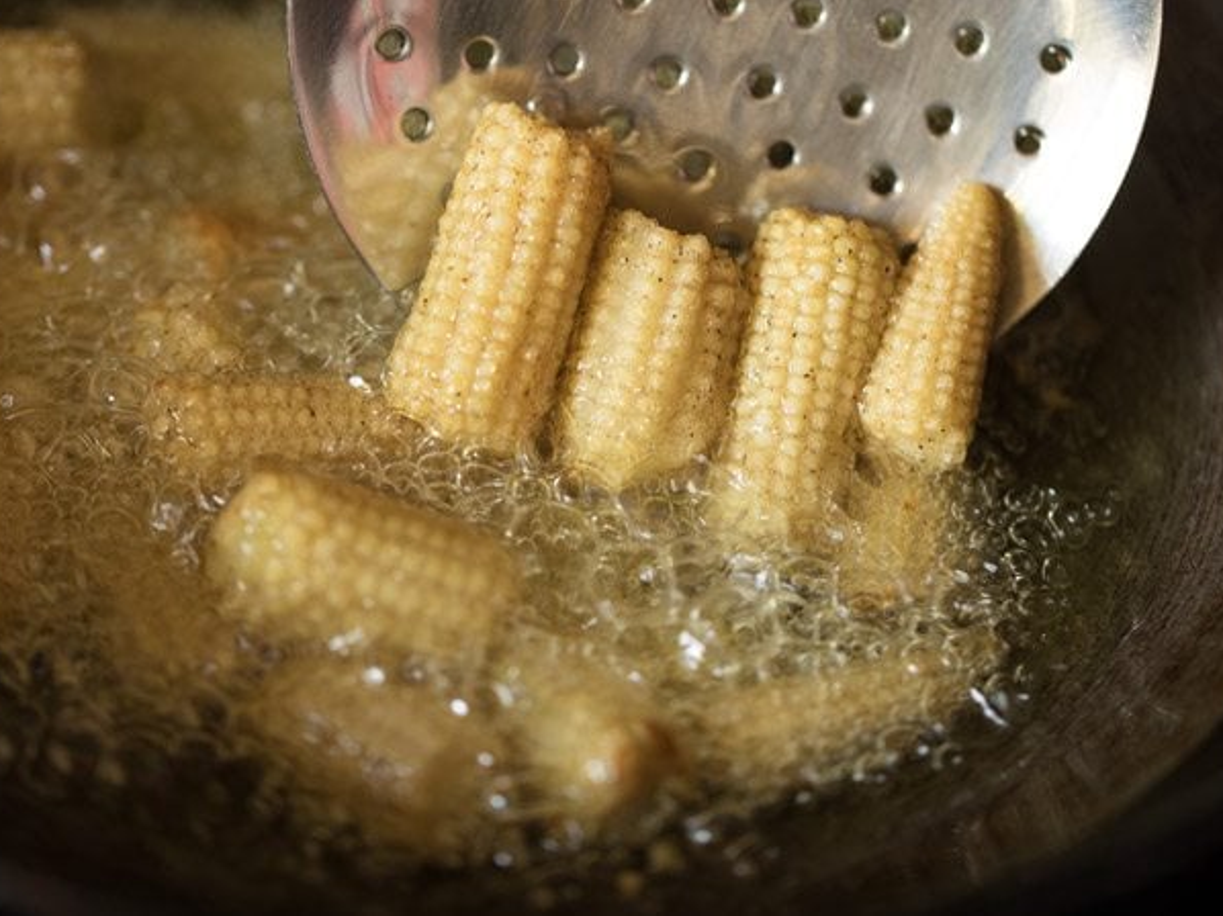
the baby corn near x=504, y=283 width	18 mm
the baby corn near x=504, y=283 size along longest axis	39 mm
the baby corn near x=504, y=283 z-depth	297 mm
